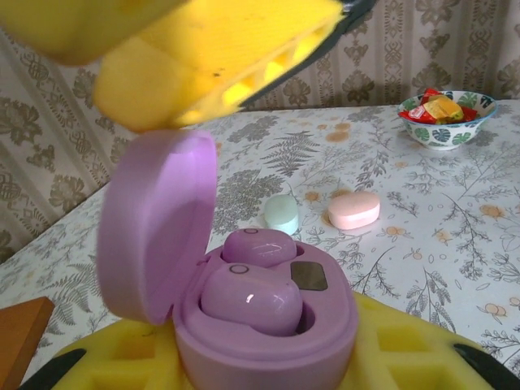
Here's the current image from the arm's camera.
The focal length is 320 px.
Q1. Would a sticker reading 'bigger of the pair' be misplaced if it went on the pink pebble-shaped case at (354, 210) rather than the lilac earbud at (246, 294)?
[A] yes
[B] no
A1. [B]

Q2. If you had to point to where the patterned bowl at (437, 137) isn't, would you point right or left of centre?
[A] left
[B] right
A2. [A]

